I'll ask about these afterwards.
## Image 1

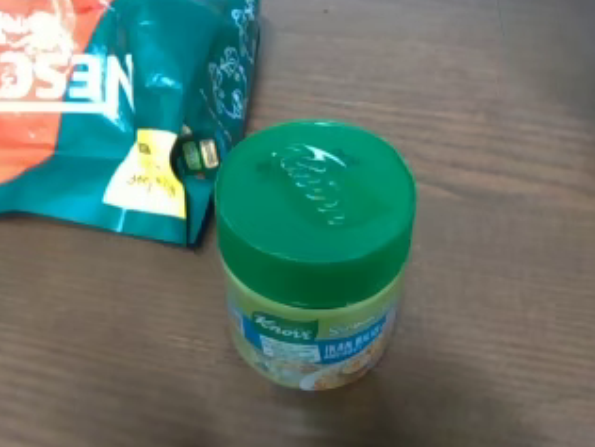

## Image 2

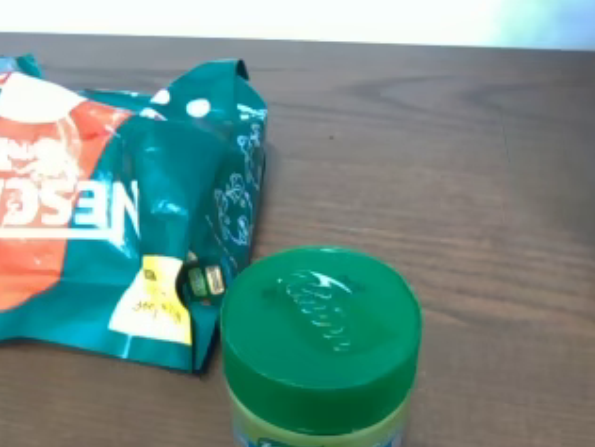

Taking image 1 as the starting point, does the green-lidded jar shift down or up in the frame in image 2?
Down.
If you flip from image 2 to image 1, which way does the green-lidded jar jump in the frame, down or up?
Up.
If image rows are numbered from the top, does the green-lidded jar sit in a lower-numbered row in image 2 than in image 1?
No.
